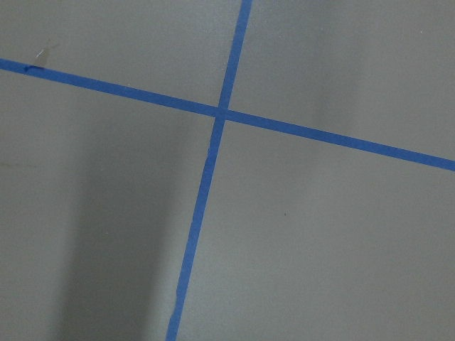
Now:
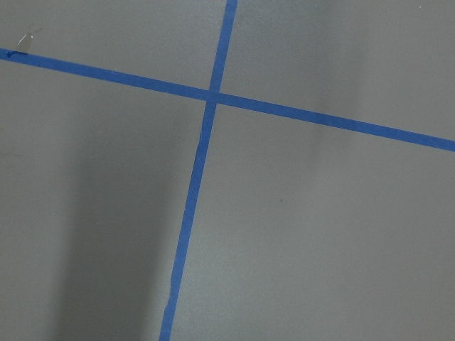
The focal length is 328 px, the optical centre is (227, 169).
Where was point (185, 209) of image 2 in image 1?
[193, 220]
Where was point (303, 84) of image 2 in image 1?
[307, 104]
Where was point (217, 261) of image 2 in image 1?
[222, 271]
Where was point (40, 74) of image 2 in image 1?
[55, 88]
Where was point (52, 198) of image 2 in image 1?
[64, 208]
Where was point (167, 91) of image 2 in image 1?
[178, 107]
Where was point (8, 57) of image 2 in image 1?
[25, 71]
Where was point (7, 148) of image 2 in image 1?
[21, 159]
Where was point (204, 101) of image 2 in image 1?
[213, 118]
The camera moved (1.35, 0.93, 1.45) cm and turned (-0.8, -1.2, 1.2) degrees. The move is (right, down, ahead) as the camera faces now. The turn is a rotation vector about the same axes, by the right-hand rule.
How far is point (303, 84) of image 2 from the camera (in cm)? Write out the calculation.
In image 1: (307, 104)
Lens distortion: small
Without the rotation = (307, 104) rotated by (0.8, 1.2, -1.2) degrees = (313, 97)
Parallax in y = 97 - 84 = 13 px
Pixels from centre = 97 - 169 = -72 px
Depth = (focal length * move down - pixels from centre * move ahead) / parallax = (328 * 0.93 - (-72) * 1.45) / 13 = (305.04 - (-104.4)) / 13 = 409.44 / 13 = 31.5 cm
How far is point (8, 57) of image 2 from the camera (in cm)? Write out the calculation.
In image 1: (25, 71)
Lens distortion: small
Without the rotation = (25, 71) rotated by (0.8, 1.2, -1.2) degrees = (32, 71)
Parallax in x = 32 - 8 = 24 px
Pixels from centre = 32 - 227 = -195 px
Depth = (focal length * move right - pixels from centre * move ahead) / parallax = (328 * 1.35 - (-195) * 1.45) / 24 = (442.8 - (-282.75)) / 24 = 725.55 / 24 = 30.2 cm
